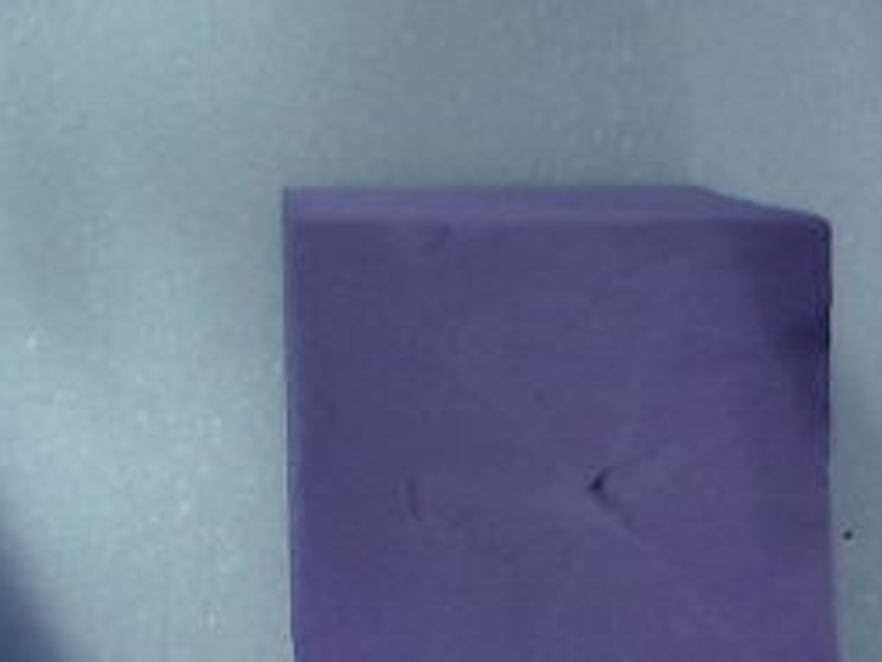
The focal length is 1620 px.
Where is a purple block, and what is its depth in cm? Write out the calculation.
Position in the image: (568, 478)
Endpoints: (292, 490), (827, 478)
Apparent size = √((827 - 292)² + (490 - 478)²) = 535 px
True size ≈ 5.6 cm
Distance = focal length · true size / apparent size = 1620 · 5.6 / 535 = 17.0 cm
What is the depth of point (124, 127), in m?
0.229
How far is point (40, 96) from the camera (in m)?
0.229
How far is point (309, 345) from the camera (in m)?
0.168
